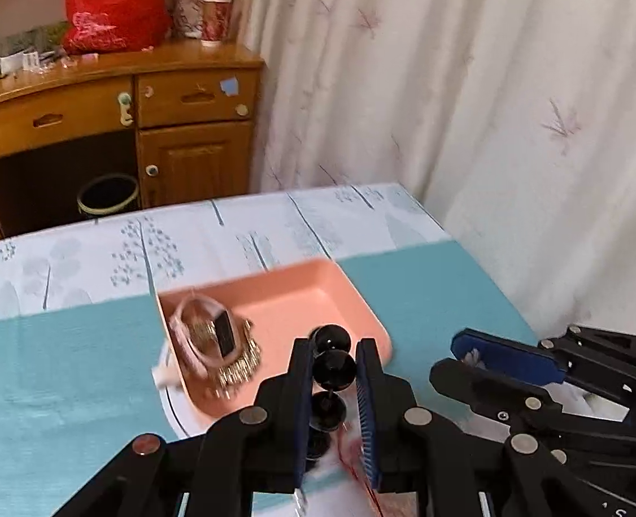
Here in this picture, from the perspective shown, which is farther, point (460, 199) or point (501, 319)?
point (460, 199)

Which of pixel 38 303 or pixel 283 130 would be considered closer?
pixel 38 303

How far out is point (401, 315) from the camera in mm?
381

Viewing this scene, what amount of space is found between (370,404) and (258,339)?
248 mm

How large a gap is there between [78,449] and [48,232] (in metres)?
0.288

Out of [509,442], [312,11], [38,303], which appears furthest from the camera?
[312,11]

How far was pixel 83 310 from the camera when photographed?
296 mm

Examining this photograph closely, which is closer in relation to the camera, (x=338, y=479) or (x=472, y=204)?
(x=338, y=479)

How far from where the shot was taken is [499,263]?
450mm

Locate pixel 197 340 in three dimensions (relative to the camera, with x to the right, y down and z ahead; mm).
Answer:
(-111, 76, 301)

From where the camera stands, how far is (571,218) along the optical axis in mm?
338

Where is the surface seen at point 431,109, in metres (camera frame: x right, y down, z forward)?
(0.185, -0.246, 0.513)

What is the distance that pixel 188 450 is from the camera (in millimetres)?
72

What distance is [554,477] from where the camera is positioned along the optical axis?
5.0 cm

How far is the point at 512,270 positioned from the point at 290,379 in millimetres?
439

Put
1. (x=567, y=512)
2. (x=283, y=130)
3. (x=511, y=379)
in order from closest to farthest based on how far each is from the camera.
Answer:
(x=567, y=512) < (x=511, y=379) < (x=283, y=130)

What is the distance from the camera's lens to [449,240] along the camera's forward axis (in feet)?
1.663

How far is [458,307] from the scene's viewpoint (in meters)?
0.406

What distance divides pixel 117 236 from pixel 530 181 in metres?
0.519

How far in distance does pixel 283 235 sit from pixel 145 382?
0.804 ft

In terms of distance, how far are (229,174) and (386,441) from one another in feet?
3.503

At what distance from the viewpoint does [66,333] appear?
10.76 inches

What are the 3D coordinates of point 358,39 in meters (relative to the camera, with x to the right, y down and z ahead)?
(0.075, -0.420, 0.571)
